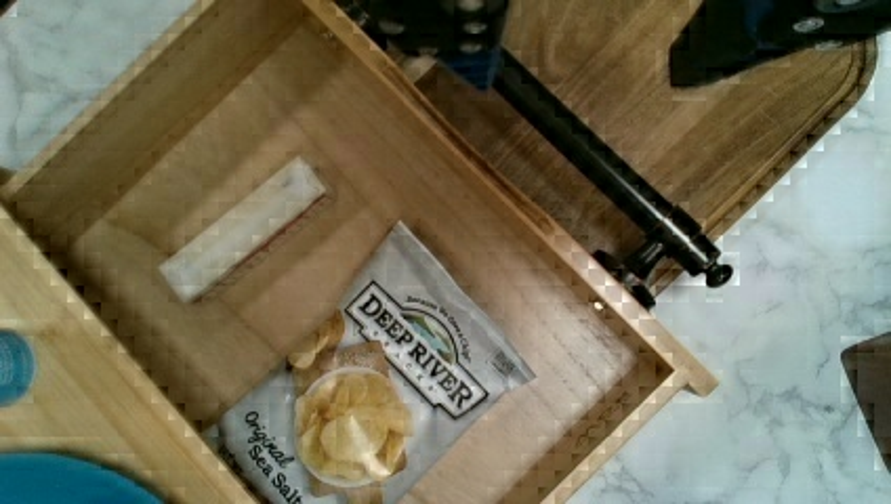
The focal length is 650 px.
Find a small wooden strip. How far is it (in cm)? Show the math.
Position in the image: (242, 225)
Edge pixels: (172, 286), (314, 174)
Size in pixels = √((314 − 172)² + (286 − 174)²) = 181 px
True size ≈ 11.5 cm
Distance = focal length × true size ÷ size in pixels = 650 × 11.5 ÷ 181 = 41.3 cm
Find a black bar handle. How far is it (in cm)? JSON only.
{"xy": [599, 166], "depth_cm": 37.8}
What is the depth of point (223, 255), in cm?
41.1
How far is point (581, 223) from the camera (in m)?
0.446
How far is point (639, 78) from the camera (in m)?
0.452
